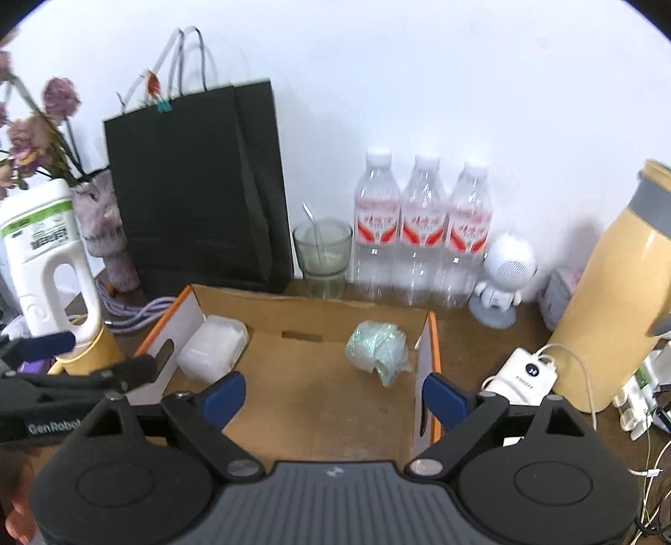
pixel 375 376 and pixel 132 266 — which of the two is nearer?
pixel 375 376

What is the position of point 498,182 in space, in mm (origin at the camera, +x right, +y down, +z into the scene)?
(224, -165, 369)

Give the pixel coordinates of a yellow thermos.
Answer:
[607, 302]

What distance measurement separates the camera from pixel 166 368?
0.353 meters

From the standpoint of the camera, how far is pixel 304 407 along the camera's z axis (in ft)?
1.108

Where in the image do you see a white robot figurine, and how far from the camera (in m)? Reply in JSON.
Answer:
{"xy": [501, 276], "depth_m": 0.387}

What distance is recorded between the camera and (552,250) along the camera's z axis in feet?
1.342

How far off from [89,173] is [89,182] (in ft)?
0.111

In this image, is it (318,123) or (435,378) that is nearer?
(435,378)

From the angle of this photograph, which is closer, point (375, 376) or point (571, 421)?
point (571, 421)

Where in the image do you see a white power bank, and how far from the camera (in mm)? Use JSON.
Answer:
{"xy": [526, 375], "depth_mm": 310}

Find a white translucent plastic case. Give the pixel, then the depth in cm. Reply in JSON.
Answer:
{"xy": [214, 345], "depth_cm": 35.9}

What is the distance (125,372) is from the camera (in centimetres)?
14.4

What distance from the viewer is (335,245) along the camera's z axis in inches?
16.28

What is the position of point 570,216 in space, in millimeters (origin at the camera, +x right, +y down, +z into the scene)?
(358, -131, 364)

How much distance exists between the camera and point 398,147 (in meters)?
0.373

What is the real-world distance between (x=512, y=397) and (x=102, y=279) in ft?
2.478

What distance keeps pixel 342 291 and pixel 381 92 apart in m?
0.297

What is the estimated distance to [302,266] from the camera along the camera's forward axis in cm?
44.6

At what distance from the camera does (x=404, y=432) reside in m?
0.311

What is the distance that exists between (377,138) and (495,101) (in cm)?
16.9

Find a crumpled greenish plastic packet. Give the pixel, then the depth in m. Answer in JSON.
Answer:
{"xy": [377, 348], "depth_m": 0.340}
